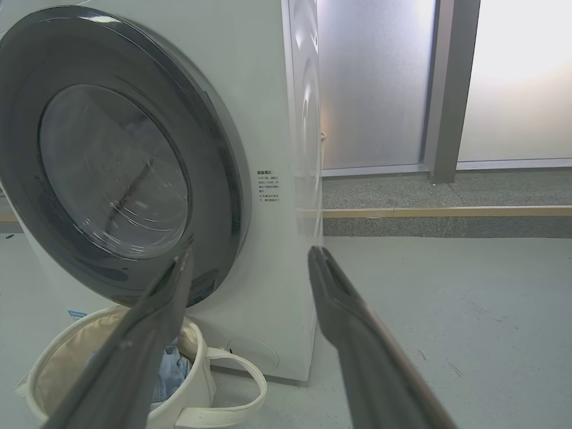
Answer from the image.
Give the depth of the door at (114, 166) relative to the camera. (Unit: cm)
46.3 centimeters

